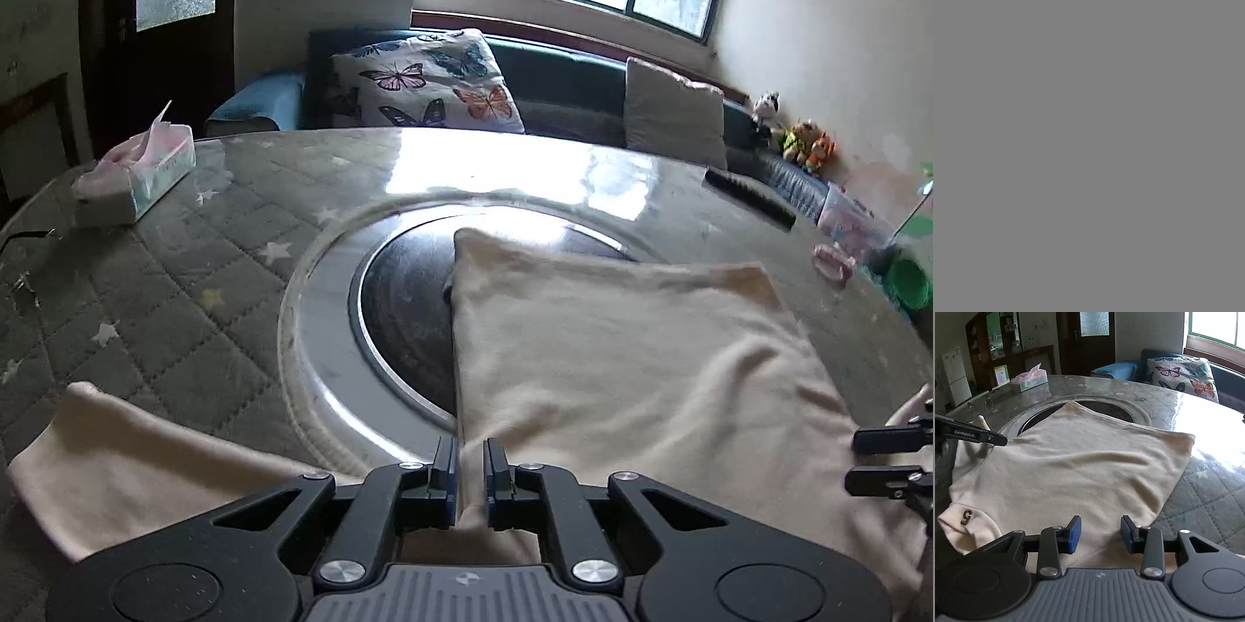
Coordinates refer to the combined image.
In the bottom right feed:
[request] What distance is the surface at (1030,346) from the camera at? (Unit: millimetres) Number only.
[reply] 2242
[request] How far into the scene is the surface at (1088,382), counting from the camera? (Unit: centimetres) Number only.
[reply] 57.5
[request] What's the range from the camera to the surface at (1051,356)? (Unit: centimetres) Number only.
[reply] 221.5
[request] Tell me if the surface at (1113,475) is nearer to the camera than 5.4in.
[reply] no
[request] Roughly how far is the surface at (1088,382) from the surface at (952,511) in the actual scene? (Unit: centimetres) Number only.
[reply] 56.2
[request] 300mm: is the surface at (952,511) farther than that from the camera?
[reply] no
